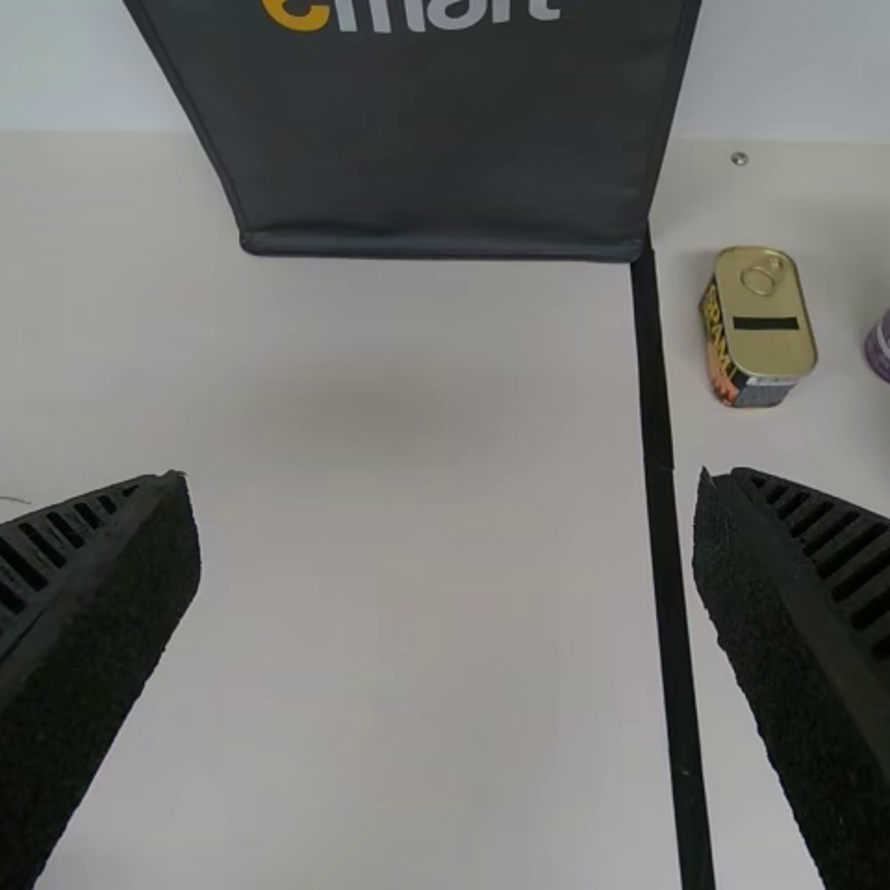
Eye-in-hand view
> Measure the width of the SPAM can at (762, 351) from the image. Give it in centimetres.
6.4 centimetres.
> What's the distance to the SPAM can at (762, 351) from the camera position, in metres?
0.455 metres.
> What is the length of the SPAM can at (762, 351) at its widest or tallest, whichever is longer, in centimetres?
10.8 centimetres.
